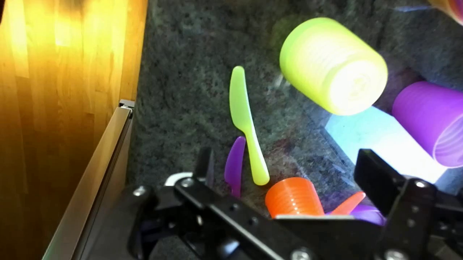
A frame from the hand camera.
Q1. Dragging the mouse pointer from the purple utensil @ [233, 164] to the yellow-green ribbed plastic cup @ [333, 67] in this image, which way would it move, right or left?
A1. right

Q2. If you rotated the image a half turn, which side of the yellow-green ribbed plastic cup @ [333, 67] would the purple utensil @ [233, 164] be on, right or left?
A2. right

